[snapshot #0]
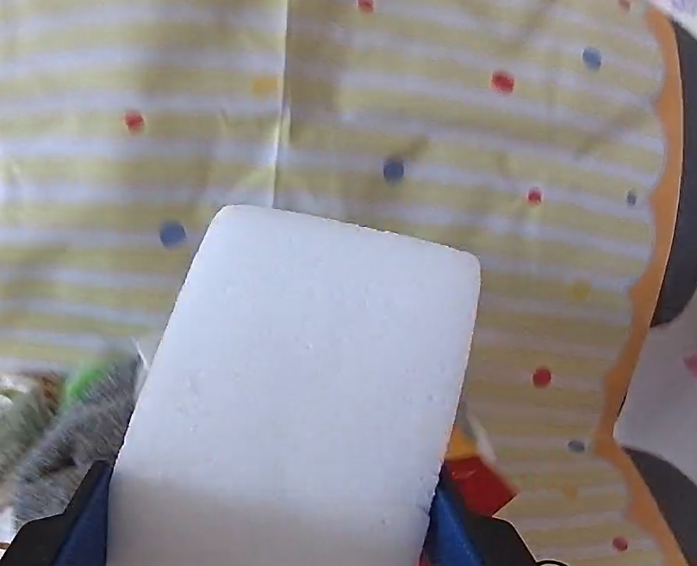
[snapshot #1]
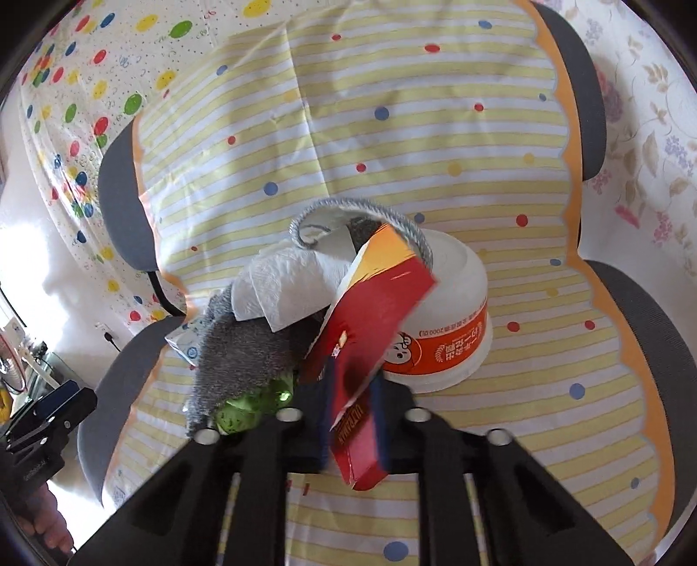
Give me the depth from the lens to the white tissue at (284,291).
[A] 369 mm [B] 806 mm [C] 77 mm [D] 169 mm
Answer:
D
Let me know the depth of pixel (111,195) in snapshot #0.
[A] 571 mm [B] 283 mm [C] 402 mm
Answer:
B
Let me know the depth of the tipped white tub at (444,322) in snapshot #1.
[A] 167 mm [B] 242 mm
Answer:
A
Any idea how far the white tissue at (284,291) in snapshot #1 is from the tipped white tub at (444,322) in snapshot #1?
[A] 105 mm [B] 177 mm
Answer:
A
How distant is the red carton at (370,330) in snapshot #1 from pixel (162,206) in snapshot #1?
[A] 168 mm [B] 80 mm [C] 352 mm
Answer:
C
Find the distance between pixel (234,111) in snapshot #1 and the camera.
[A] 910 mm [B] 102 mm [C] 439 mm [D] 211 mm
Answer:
D
